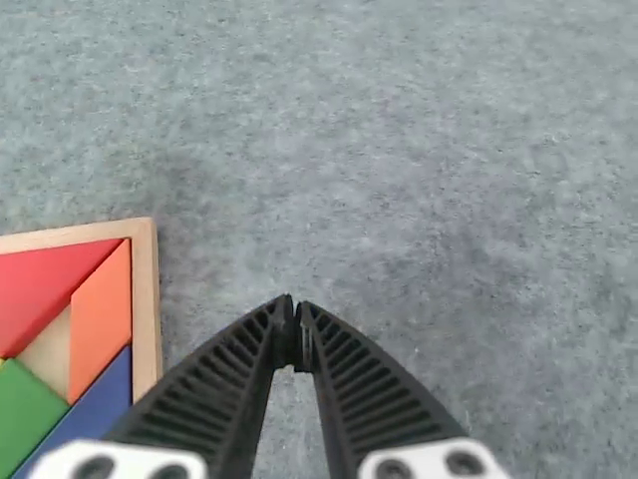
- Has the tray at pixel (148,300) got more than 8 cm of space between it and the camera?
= Yep
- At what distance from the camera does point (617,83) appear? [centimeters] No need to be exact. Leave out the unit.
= 29
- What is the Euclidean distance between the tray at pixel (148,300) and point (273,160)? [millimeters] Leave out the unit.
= 100
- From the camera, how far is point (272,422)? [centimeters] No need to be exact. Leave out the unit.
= 19
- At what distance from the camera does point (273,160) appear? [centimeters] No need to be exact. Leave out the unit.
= 25
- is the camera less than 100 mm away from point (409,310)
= Nope
